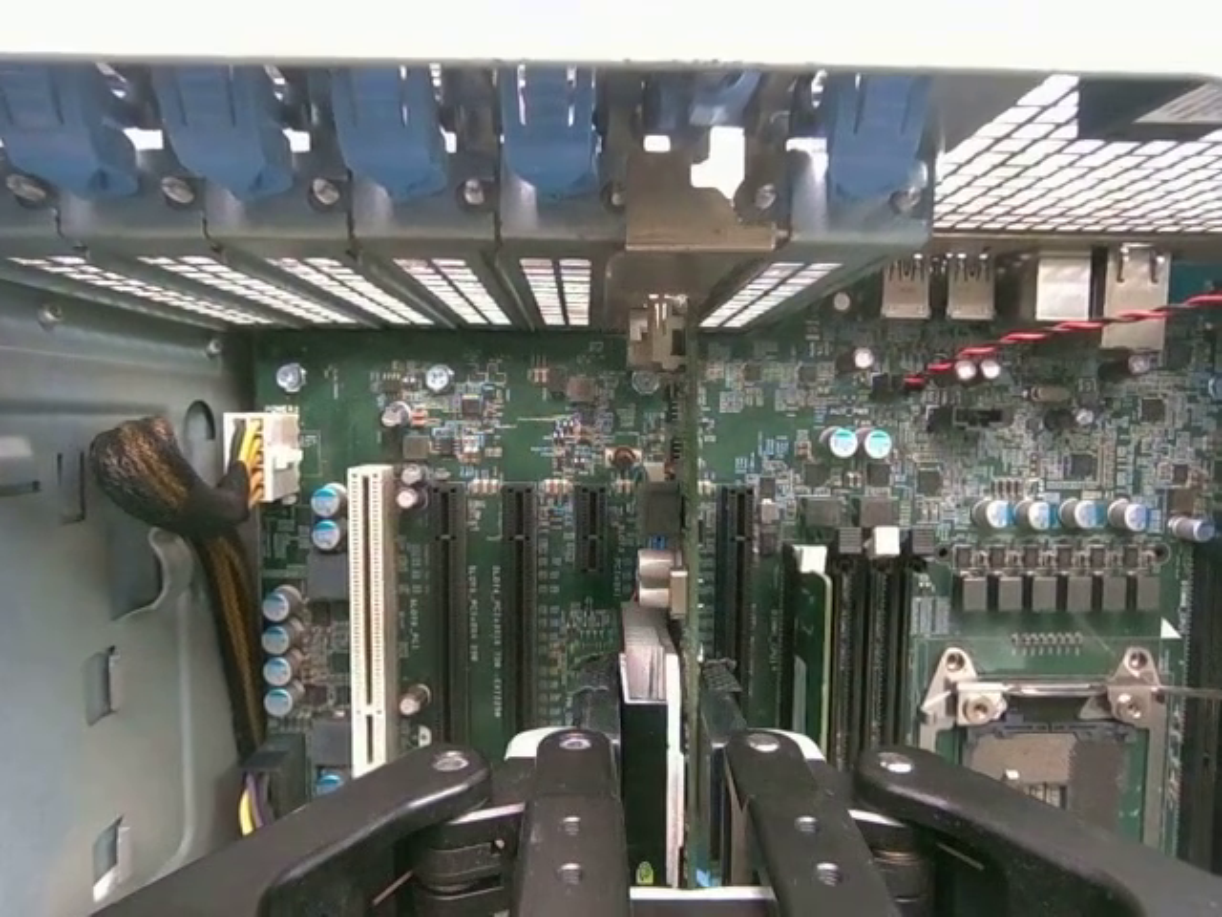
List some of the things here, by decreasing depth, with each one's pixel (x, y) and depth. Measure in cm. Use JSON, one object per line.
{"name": "green computer motherboard", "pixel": [976, 570], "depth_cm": 22.0}
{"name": "black cable bundle", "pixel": [140, 465], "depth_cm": 14.6}

